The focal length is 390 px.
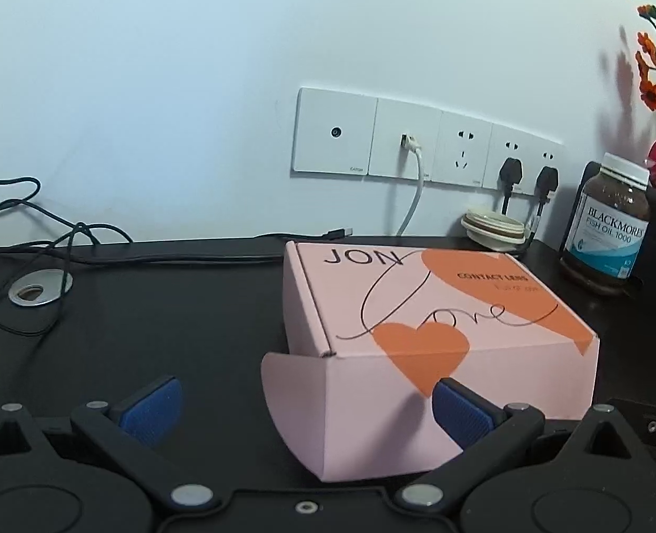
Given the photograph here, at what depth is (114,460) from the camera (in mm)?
63

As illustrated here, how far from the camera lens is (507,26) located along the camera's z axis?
0.410 meters

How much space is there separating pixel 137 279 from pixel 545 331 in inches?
11.76

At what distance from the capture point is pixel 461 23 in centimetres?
39.2

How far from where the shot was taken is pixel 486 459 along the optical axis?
6.9cm

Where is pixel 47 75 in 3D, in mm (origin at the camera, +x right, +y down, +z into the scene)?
(-266, -191, 276)

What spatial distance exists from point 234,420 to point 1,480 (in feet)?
0.494

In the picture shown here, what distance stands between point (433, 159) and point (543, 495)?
441 mm

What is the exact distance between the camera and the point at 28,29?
24.6cm

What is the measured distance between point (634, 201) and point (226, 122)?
0.463 m

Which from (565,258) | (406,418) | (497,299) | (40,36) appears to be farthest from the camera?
(565,258)

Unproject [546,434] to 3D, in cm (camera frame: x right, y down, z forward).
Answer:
(5.5, 4.1, 8.1)

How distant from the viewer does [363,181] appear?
0.437 m

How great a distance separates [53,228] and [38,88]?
14.8 centimetres

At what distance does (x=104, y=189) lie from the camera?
1.130 ft

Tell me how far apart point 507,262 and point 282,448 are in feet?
0.672

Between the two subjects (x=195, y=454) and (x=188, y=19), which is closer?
(x=195, y=454)

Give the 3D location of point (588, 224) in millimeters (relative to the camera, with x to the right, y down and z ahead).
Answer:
(309, -54, 391)

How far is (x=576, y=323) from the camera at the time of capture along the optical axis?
20.6cm

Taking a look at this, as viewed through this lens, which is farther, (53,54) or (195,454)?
(53,54)

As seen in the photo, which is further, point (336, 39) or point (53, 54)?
point (336, 39)

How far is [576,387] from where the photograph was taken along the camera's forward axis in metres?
0.187

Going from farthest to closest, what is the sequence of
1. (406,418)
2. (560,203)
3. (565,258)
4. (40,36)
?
(560,203) > (565,258) > (40,36) > (406,418)
